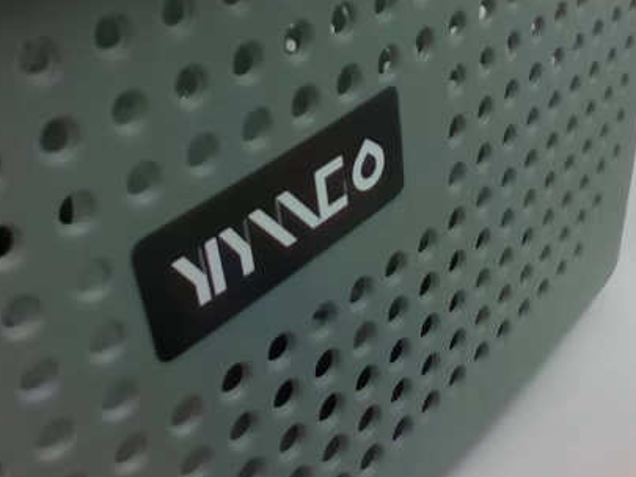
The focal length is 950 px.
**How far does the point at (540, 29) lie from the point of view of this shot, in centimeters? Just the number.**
19.7

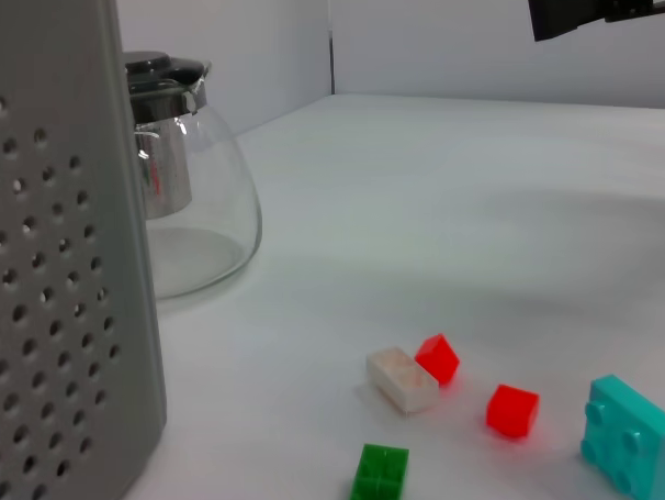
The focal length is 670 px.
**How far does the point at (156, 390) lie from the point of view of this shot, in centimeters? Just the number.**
23.8

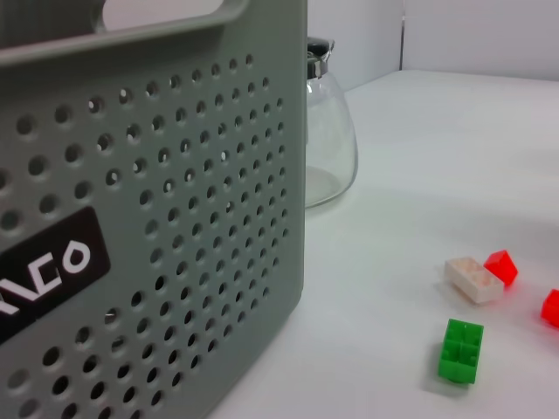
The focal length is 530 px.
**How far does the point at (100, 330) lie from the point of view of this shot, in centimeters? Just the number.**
15.7

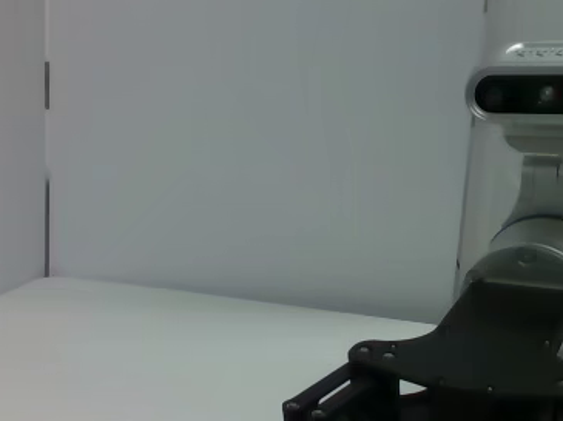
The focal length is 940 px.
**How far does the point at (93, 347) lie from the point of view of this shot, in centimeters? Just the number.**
72.5

